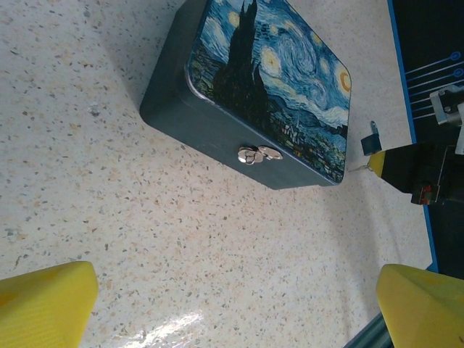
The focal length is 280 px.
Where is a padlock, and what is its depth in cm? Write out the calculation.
Pixel: (371, 142)
Edges: (361, 140), (378, 136)
Span in pixels = sqrt((378 - 361)**2 + (140 - 136)**2) = 17 px
Real span ~ 2.3 cm
Depth = focal length * real span / span in pixels = 280 * 2.3 / 17 = 37.9 cm
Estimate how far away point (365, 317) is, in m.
0.39
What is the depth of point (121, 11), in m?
0.22
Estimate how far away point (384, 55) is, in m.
0.57
